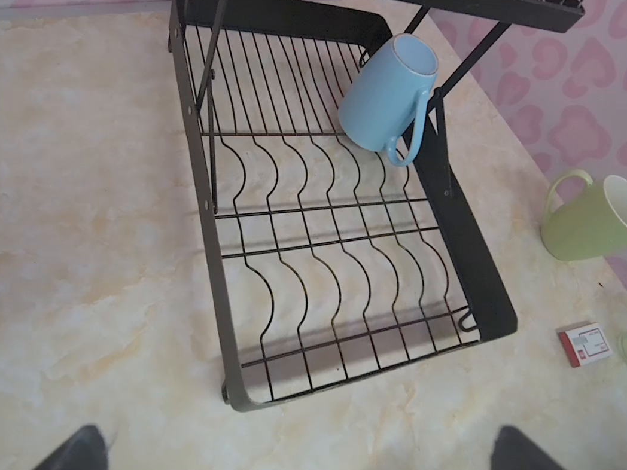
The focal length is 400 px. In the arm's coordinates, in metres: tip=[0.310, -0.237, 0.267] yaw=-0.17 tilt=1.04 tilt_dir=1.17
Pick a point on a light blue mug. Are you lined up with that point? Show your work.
Light blue mug: at (389, 95)
Spot straight below the gripper: (174, 465)
Gap right in the image ~ 0.163 m
Gap up in the image ~ 0.317 m
Image right, in the arm's axes = (cos(yaw), sin(yaw)) = (cos(-0.17), sin(-0.17)) = (0.986, -0.169)
Image up, in the arm's axes = (-sin(yaw), cos(yaw)) = (0.169, 0.986)
Move = gap right * image right + gap up * image up = 0.163 * (0.986, -0.169) + 0.317 * (0.169, 0.986) = (0.214, 0.285) m
New position = tip + move = (0.310, -0.237) + (0.214, 0.285) = (0.524, 0.048) m
Length of the move = sqrt(0.214**2 + 0.285**2) = 0.356 m
Lined up (within 0.02 m)? 0.356 >= 0.02, so no
